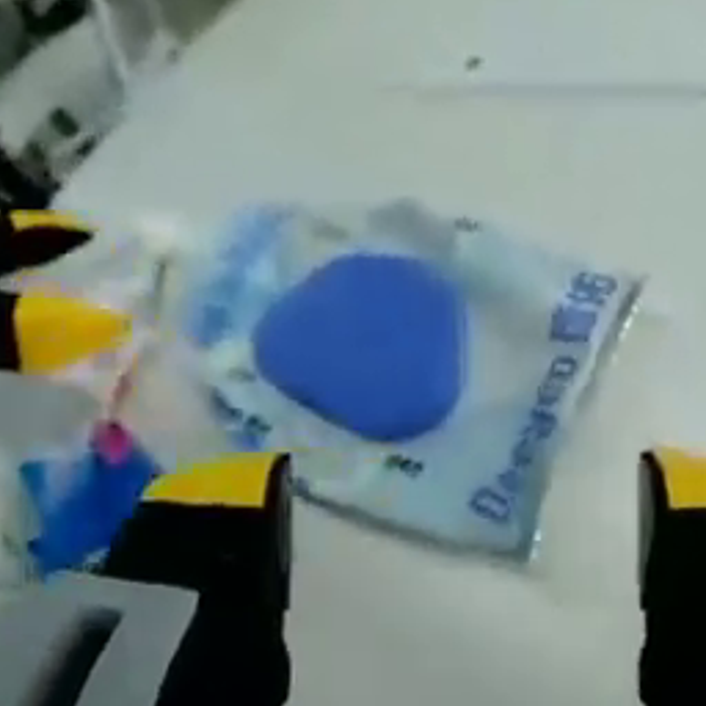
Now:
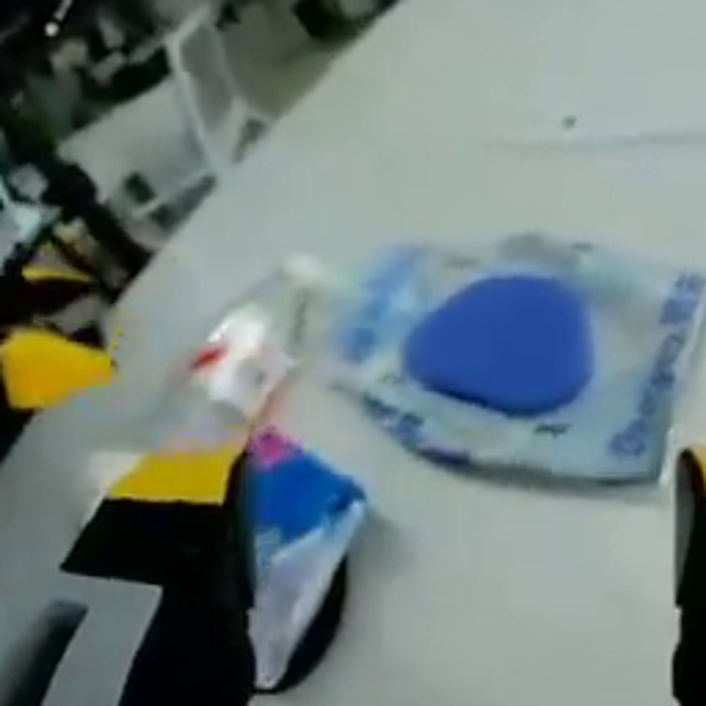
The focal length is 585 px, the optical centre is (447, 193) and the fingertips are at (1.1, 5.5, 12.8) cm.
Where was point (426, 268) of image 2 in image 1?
[290, 237]
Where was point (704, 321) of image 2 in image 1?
[606, 341]
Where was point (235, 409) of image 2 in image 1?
[88, 393]
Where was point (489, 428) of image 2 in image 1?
[336, 452]
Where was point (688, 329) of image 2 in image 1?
[582, 352]
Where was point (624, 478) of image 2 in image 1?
[487, 546]
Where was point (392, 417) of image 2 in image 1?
[237, 421]
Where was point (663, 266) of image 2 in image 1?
[559, 259]
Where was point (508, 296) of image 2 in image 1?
[375, 280]
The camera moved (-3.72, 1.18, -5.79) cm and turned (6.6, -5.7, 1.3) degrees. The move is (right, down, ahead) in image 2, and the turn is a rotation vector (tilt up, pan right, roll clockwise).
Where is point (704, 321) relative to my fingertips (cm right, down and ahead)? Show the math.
In image 1: (606, 341)
Lens distortion: significant, but it mostly cancels in the depth
Corrected for the turn = (606, 341) rotated by (-6.6, 5.7, -1.3) degrees = (682, 417)
Parallax in y = 417 − 321 = 96 px
Pixels from centre = 417 − 193 = 224 px
Depth = (focal length × move down − pixels from centre × move ahead) / parallax = (585 × 1.18 − 224 × (-5.79)) / 96 = (690.3 − (-1296.96)) / 96 = 1987.26 / 96 = 20.7 cm
Right of the camera ≈ 9.9 cm
Down from the camera ≈ 4.9 cm
From the fingertips = (right, down, depth) − fingertips = (9.9, 4.9, 20.7) − (1.1, 5.5, 12.8) = (8.8, -0.6, 7.9) cm
If I closed now, would that point be between the fingertips? no
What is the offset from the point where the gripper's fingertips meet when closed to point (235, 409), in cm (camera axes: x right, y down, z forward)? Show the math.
In image 1: (88, 393)
Lens distortion: too large to triangulate
Estimated depth ≈ 32.2 cm
Right of the camera ≈ -12.9 cm
Down from the camera ≈ 13.2 cm
From the fingertips = (right, down, depth) − fingertips = (-12.9, 13.2, 32.2) − (1.1, 5.5, 12.8) = (-14.0, 7.7, 19.4) cm
If I closed now, would that point be between the fingertips? no
